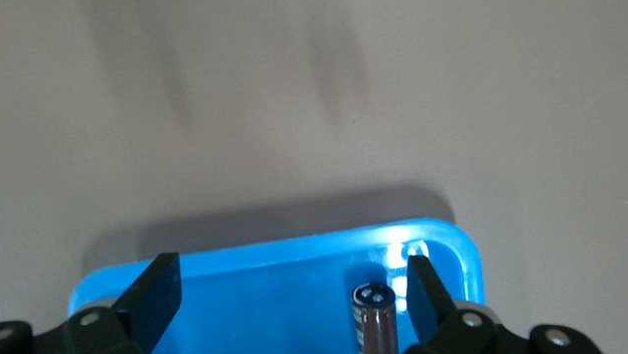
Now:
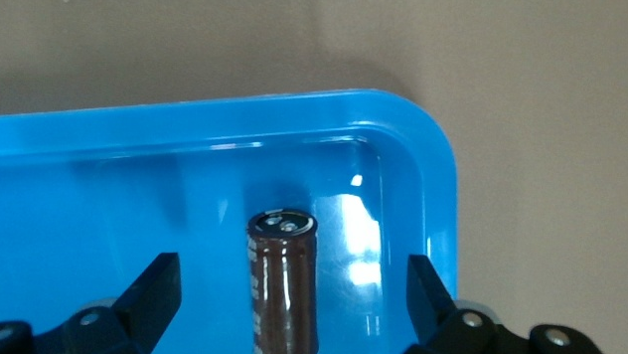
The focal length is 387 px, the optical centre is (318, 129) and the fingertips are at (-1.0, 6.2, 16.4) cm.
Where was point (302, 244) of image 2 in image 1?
[387, 310]
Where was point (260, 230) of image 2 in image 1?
[361, 302]
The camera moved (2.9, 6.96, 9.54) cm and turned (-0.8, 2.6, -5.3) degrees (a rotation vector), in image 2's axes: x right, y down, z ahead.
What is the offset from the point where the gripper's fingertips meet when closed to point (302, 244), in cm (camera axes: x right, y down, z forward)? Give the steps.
In image 1: (387, 310)
Lens distortion: small
With the camera's turn undone = (387, 310) rotated by (0.8, -2.6, 5.3) degrees = (352, 307)
Shift in y = 307 - 244 = 63 px
Pixels from centre = 307 - 129 = 178 px
Depth = (focal length * move down - pixels from centre * move ahead) / shift = (387 * 6.96 - 178 * 9.54) / 63 = (2693.52 - 1698.12) / 63 = 995.4 / 63 = 15.8 cm
Right of the camera = (x - centre x) * depth / focal length = (302 - 318) * 15.8 / 387 = -0.7 cm
Down from the camera = (y - centre y) * depth / focal length = (244 - 129) * 15.8 / 387 = 4.7 cm
Offset = (right, down, depth) - fingertips = (-0.7, 4.7, 15.8) - (-1.0, 6.2, 16.4) = (0.3, -1.5, -0.6) cm
Would the fingertips close on that exact spot? maybe
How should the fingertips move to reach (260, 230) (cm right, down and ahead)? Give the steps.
In image 1: (361, 302)
Lens distortion: small
With the camera's turn undone = (361, 302) rotated by (0.8, -2.6, 5.3) degrees = (327, 297)
Shift in x = 327 - 260 = 67 px
Pixels from centre = 327 - 318 = 9 px
Depth = (focal length * move right - pixels from centre * move ahead) / shift = (387 * 2.9 - 9 * 9.54) / 67 = (1122.3 - 85.86) / 67 = 1036.44 / 67 = 15.5 cm
Right of the camera = (x - centre x) * depth / focal length = (260 - 318) * 15.5 / 387 = -2.3 cm
Down from the camera = (y - centre y) * depth / focal length = (230 - 129) * 15.5 / 387 = 4.0 cm
Offset = (right, down, depth) - fingertips = (-2.3, 4.0, 15.5) - (-1.0, 6.2, 16.4) = (-1.3, -2.2, -0.9) cm
Would the fingertips close on that exact spot? no
